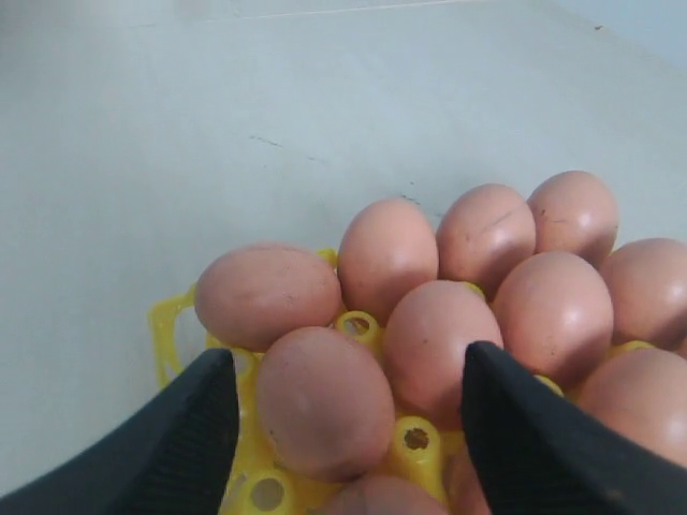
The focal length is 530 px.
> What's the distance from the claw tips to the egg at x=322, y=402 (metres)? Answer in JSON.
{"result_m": 0.040}
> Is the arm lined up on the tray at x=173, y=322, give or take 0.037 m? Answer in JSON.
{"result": false}
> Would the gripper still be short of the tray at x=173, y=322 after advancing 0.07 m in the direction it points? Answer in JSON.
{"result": true}
